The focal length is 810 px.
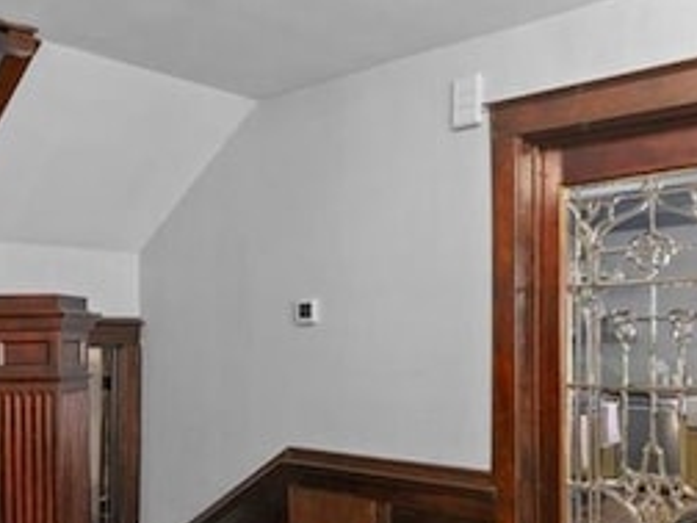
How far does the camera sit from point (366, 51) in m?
3.37

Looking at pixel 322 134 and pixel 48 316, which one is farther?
pixel 322 134

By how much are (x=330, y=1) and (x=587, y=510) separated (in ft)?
6.50

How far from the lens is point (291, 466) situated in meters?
3.70

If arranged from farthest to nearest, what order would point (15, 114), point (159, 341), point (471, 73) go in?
point (159, 341), point (15, 114), point (471, 73)

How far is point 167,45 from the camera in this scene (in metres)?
3.45

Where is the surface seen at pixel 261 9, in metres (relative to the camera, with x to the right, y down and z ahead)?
(-0.28, -0.86, 3.03)

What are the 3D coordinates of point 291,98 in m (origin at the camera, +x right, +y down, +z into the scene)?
(-0.23, -0.73, 3.92)

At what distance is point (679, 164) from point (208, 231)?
8.17 ft

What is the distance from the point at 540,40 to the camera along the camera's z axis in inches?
116

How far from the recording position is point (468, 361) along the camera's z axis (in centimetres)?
302

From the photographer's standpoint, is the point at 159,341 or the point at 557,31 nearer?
the point at 557,31

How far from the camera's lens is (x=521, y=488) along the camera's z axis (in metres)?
2.81

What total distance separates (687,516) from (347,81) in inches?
88.9

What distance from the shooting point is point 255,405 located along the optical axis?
13.0 ft

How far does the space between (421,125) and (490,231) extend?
57 cm

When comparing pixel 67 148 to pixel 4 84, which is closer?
pixel 4 84

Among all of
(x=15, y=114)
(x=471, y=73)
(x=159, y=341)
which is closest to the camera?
(x=471, y=73)

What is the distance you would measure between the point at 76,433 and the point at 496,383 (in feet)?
4.71

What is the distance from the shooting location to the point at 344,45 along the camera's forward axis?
333 centimetres

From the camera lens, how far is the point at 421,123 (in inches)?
130

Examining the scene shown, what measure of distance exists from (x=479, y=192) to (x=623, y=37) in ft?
2.40

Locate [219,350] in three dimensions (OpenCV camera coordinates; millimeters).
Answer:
(-626, 458, 4204)
